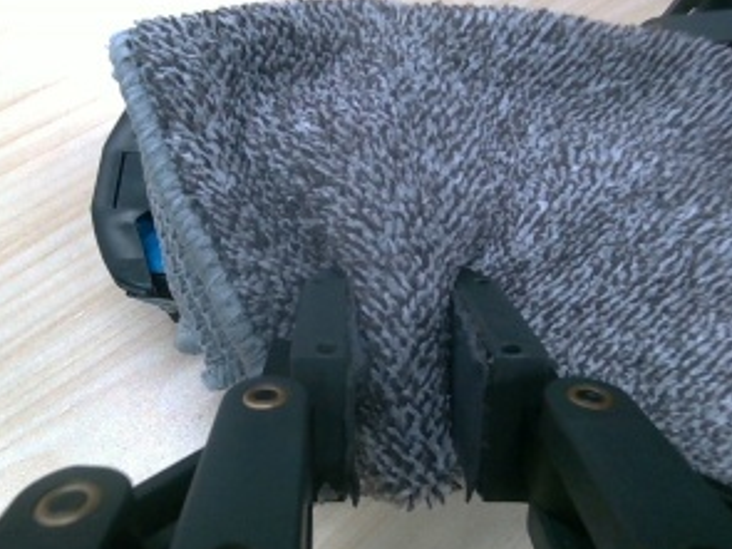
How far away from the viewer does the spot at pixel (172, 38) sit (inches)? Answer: 3.9
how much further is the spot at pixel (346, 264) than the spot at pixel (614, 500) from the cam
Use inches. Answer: 1.6
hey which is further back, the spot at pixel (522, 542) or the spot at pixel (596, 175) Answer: spot at pixel (522, 542)
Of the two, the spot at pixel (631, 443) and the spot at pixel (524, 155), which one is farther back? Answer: spot at pixel (524, 155)
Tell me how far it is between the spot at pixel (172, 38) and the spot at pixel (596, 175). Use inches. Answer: 3.4
